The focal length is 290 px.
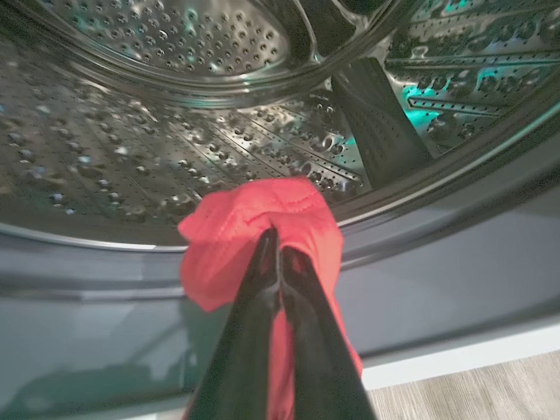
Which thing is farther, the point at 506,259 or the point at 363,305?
the point at 363,305

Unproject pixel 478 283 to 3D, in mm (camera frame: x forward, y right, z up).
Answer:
(137, 97, -36)

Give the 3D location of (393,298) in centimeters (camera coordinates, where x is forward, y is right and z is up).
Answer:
(16.2, 6.4, -5.0)

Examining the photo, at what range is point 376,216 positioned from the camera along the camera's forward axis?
0.606ft

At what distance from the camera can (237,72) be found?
396mm

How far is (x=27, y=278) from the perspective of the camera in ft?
0.464

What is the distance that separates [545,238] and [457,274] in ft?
0.134

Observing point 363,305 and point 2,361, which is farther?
point 363,305

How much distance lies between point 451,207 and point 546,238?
44mm

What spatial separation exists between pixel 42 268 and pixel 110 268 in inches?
1.27

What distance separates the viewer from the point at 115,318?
0.157m

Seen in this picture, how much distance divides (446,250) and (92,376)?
7.46 inches

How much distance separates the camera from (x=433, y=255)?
0.155 meters

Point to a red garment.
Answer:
(244,221)

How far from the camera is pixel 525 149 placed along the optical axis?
131mm

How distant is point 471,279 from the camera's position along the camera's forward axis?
5.46 inches

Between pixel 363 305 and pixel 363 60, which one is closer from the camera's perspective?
pixel 363 305

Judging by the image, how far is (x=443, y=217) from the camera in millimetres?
156
